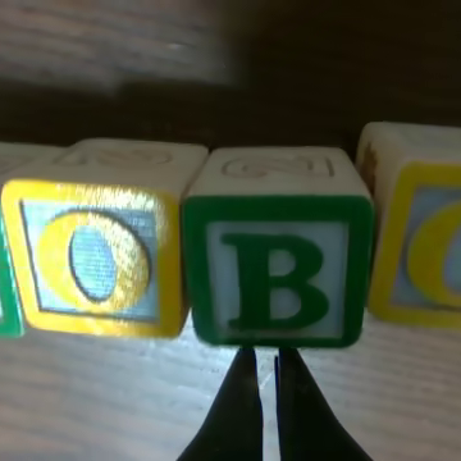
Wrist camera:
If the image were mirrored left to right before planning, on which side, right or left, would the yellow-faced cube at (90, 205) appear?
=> Right.
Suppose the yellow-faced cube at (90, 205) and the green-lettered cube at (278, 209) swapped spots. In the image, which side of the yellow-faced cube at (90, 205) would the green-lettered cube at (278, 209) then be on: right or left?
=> Left.
